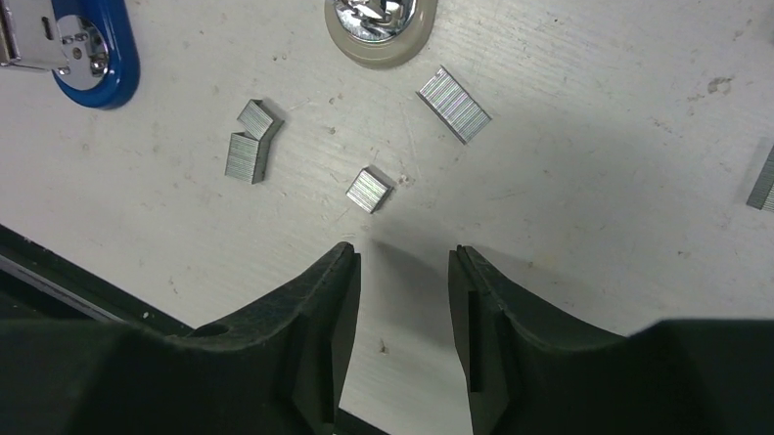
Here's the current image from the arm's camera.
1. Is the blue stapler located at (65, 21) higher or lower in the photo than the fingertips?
higher
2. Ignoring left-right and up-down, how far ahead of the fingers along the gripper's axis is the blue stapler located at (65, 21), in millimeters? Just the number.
70
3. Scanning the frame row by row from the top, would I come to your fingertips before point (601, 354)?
yes
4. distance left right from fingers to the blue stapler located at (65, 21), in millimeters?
127 to the left
